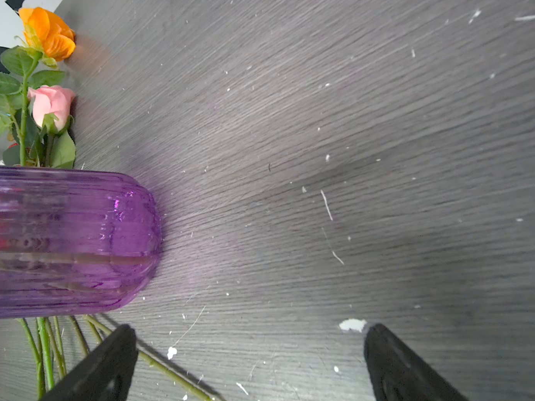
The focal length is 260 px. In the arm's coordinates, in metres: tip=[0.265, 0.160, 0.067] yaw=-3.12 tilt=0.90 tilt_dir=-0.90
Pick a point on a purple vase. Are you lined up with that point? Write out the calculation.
Purple vase: at (17, 241)
Going straight down, the gripper lands at: (315, 308)
Offset right in the picture: about -0.143 m
Offset up in the picture: about 0.033 m
Picture right, in the arm's axes = (cos(yaw), sin(yaw)) = (cos(-3.12), sin(-3.12)) = (-1.000, -0.022)
Picture up, in the arm's axes = (-sin(yaw), cos(yaw)) = (0.022, -1.000)
Move = offset right * picture right + offset up * picture up = -0.143 * (-1.000, -0.022) + 0.033 * (0.022, -1.000) = (0.144, -0.030) m
New position = tip + move = (0.265, 0.160) + (0.144, -0.030) = (0.409, 0.130) m
Length of the move = sqrt(0.144^2 + (-0.030)^2) = 0.147 m
Lined up (within 0.02 m)? 0.147 >= 0.02, so no
